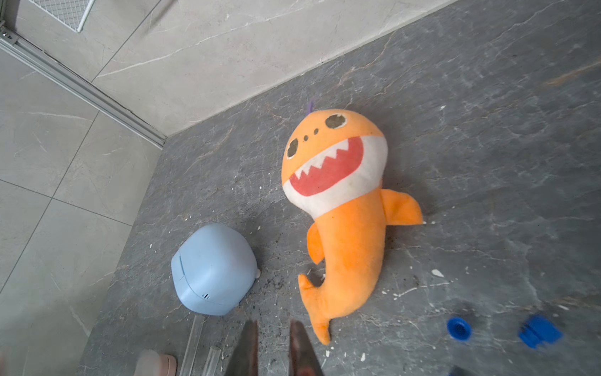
Find which of the spot at [399, 74] and the spot at [473, 254] lies farther from the camera.

Seen from the camera, of the spot at [399, 74] and the spot at [473, 254] the further one is the spot at [399, 74].

Say whether the spot at [319, 337] is located less than 10 cm from the camera that shot this.

Nope

Work out how far the spot at [502, 253] is from the camera's viewpoint. Roughly is fine.

The distance from the camera to the spot at [502, 253] is 22 cm.

